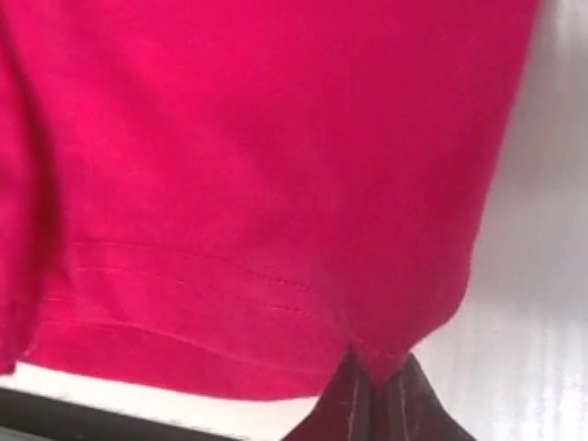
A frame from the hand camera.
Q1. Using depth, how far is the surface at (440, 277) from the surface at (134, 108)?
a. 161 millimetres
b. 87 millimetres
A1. b

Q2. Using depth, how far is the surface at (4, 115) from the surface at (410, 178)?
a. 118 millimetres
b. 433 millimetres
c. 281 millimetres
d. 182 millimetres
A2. a

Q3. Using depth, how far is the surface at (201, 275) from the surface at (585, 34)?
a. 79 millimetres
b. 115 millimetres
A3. b

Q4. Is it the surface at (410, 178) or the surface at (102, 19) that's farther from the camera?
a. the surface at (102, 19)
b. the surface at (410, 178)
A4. a

